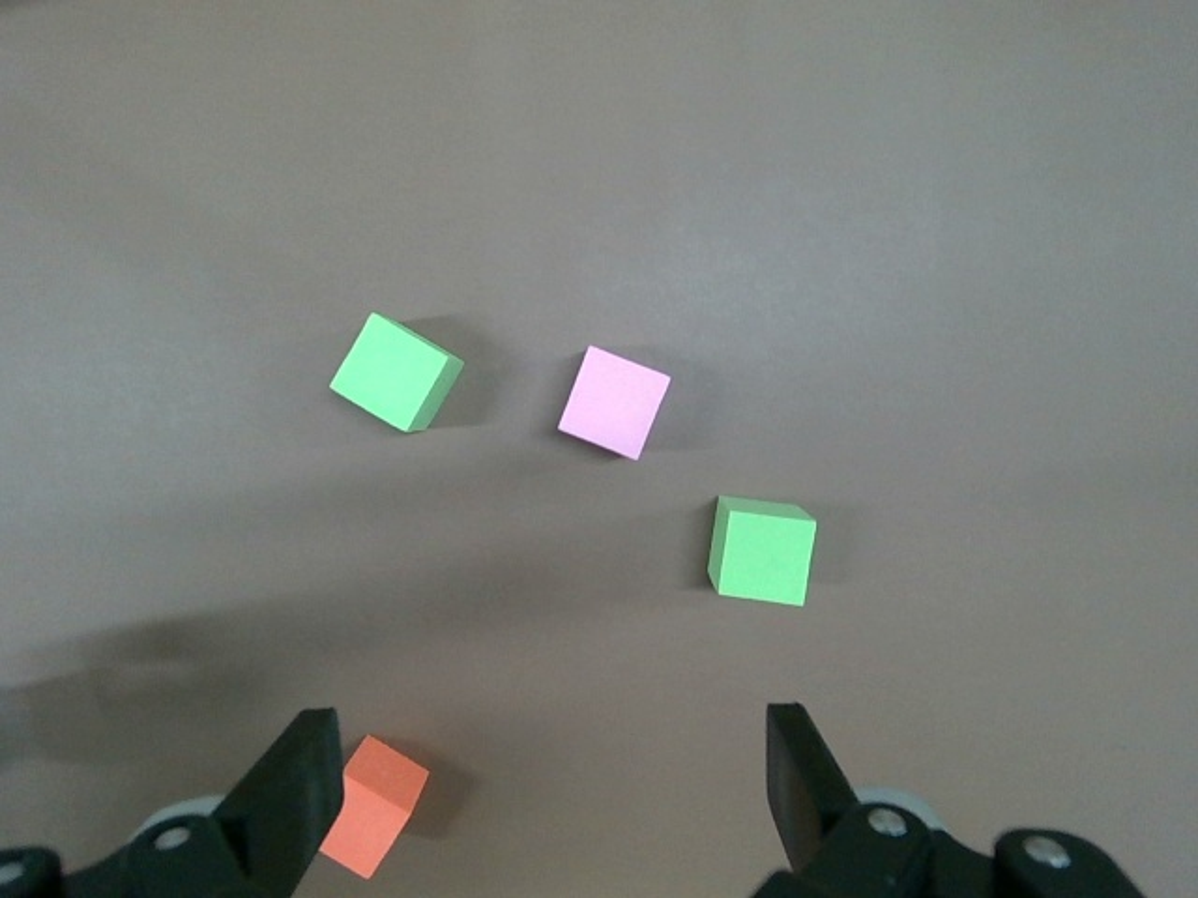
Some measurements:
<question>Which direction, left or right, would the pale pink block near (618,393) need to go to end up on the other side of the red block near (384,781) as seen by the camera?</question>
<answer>left</answer>
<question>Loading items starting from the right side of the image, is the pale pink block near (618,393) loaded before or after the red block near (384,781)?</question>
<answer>before</answer>
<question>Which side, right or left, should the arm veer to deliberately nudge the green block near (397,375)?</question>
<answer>left</answer>
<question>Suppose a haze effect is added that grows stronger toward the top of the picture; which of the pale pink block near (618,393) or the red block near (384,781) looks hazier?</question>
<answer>the pale pink block</answer>
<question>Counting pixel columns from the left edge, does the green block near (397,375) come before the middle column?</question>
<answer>yes</answer>
